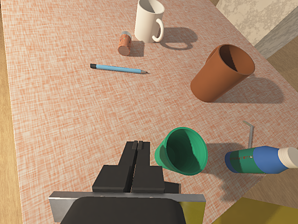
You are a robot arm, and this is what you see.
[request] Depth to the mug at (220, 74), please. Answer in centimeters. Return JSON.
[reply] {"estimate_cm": 26.4}
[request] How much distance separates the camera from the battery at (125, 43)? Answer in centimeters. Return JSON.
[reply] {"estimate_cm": 33.0}
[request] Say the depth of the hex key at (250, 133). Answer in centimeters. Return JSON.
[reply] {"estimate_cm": 33.1}
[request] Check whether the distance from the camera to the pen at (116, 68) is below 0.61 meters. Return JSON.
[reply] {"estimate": true}
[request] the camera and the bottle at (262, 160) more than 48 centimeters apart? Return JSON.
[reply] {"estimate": false}
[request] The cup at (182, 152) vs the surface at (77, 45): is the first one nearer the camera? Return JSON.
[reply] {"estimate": true}
